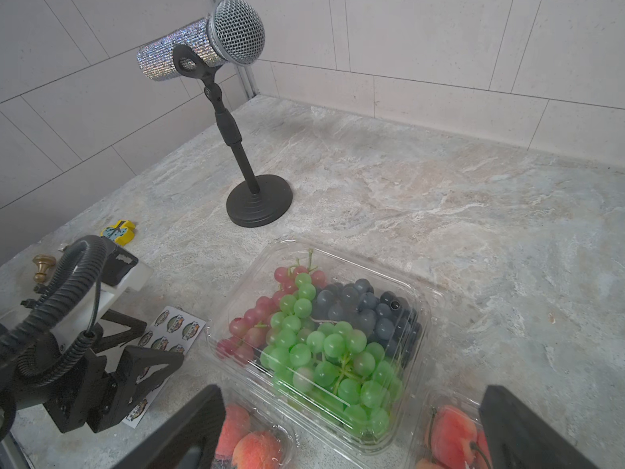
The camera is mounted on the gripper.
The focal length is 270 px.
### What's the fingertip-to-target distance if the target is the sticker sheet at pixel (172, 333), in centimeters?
approx. 34.6 centimeters

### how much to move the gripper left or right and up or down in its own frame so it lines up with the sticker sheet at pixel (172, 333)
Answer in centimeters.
left by 23.3 centimeters; down by 16.2 centimeters

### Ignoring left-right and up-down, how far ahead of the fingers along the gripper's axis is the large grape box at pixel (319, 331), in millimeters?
approx. 123 millimeters

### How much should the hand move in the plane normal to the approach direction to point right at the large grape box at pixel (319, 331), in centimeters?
left by 3.1 centimeters; down by 8.8 centimeters

